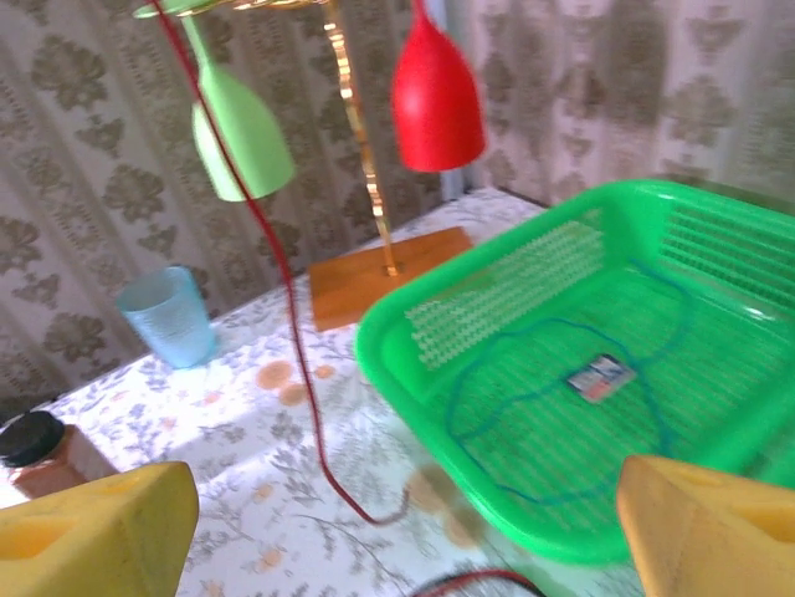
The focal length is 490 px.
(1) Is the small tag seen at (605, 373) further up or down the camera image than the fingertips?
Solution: up
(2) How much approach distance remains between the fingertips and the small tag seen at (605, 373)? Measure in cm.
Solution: 29 cm
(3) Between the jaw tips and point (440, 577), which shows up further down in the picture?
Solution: point (440, 577)
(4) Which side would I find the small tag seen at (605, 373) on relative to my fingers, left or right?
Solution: right
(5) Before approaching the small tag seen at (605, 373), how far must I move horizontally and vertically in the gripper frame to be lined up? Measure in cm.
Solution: 18 cm to the right / 17 cm down
